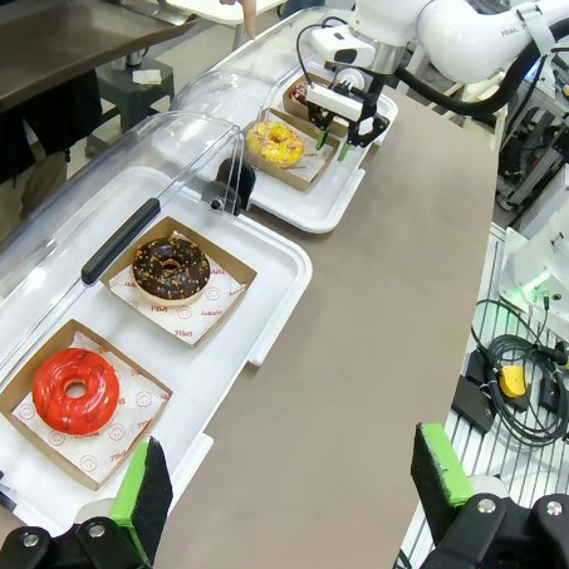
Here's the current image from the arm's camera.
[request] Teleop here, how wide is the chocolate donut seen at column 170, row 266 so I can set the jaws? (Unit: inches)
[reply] 3.5
